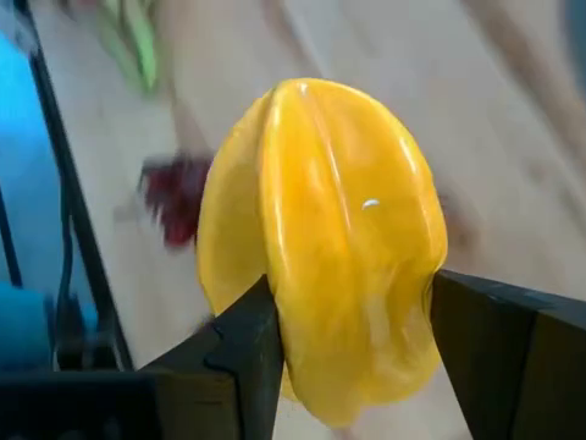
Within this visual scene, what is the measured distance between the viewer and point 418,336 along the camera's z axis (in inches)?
4.25

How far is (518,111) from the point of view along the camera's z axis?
0.196 metres

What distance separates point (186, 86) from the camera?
1.001 ft

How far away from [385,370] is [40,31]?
461 millimetres

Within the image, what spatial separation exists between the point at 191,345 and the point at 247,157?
0.056m

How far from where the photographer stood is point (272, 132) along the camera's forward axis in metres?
0.099

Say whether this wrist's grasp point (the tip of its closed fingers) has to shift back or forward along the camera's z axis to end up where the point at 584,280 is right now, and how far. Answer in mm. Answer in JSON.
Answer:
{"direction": "forward", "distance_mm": 69}

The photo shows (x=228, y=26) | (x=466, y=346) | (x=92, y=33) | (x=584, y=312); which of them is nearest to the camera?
(x=584, y=312)

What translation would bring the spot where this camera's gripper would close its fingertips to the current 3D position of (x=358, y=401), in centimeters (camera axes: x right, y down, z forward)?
(0.1, 3.3, 0.3)

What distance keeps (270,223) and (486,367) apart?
5.4 centimetres

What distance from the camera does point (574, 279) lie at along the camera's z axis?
0.586 ft

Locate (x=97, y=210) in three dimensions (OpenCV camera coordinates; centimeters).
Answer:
(-16.2, -0.8, 33.9)

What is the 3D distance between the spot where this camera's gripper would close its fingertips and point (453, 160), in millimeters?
133

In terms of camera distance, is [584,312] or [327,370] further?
[327,370]

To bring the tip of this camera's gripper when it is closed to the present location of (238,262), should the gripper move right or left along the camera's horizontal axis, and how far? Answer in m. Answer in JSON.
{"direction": "left", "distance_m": 0.033}

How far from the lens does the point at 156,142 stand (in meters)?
0.314

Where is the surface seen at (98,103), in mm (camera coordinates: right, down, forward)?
(-167, -101, 352)

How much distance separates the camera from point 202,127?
29.4cm

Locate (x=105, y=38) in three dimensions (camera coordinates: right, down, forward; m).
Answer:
(-0.140, -0.136, 0.305)

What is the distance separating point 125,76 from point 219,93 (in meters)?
0.078

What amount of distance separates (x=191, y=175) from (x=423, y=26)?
15.9cm

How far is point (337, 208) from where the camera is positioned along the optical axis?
0.330 feet

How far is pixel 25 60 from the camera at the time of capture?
40.8 cm

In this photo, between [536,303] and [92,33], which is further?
[92,33]

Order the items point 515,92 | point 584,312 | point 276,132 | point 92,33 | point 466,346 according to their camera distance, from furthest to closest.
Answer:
point 92,33, point 515,92, point 276,132, point 466,346, point 584,312

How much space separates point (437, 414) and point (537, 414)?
0.546ft

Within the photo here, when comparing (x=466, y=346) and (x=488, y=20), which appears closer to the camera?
(x=466, y=346)
